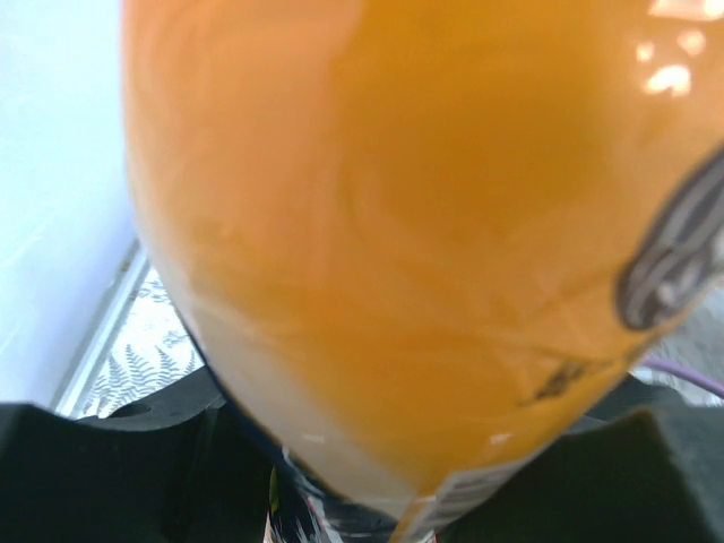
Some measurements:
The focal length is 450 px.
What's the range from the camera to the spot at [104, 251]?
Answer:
The depth is 21.8 inches.
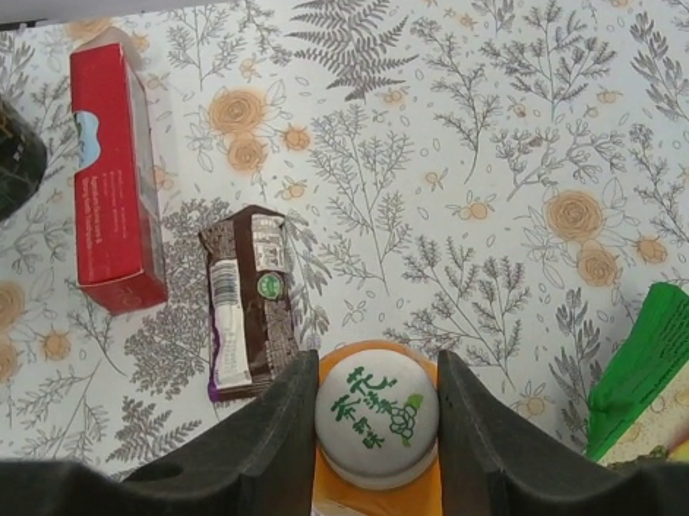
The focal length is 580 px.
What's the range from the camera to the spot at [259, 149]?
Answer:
The depth is 17.3 inches.
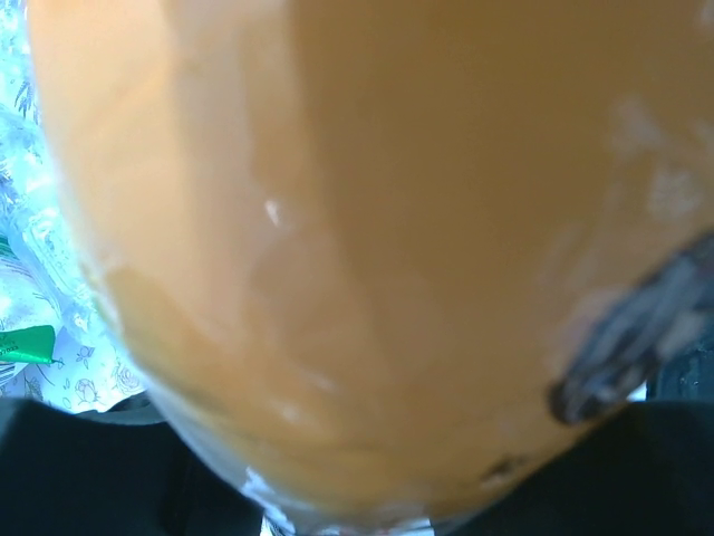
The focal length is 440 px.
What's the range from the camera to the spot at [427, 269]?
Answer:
The depth is 2.0 inches.
